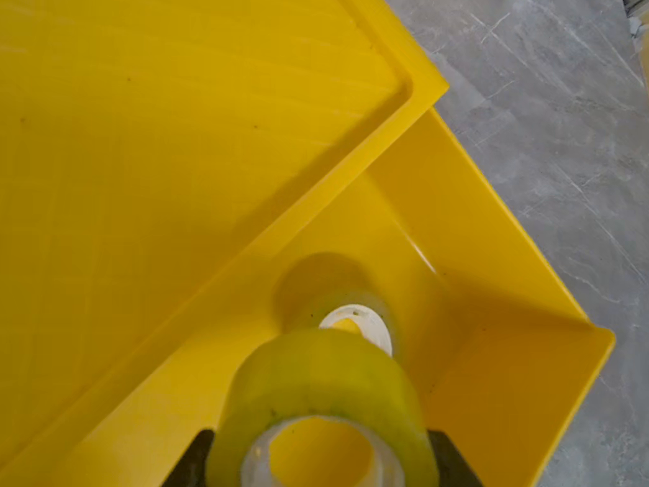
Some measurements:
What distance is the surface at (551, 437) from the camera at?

Approximately 13.6 centimetres.

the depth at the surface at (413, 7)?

Approximately 43.1 centimetres.

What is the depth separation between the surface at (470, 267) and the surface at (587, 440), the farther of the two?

Approximately 23.4 centimetres.

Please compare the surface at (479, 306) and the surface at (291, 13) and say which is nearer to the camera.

The surface at (291, 13).

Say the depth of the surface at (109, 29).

Approximately 10.2 centimetres.

